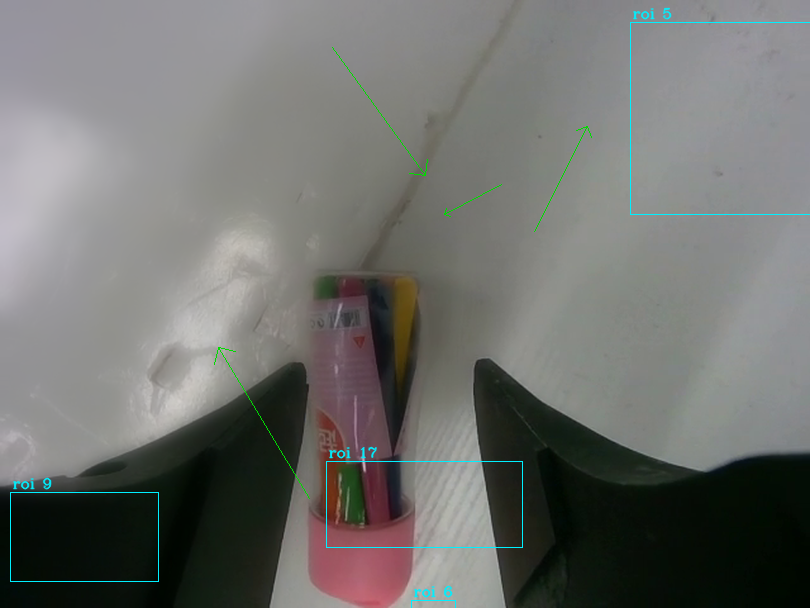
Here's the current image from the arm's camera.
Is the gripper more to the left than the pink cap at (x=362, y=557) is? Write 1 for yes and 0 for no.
0

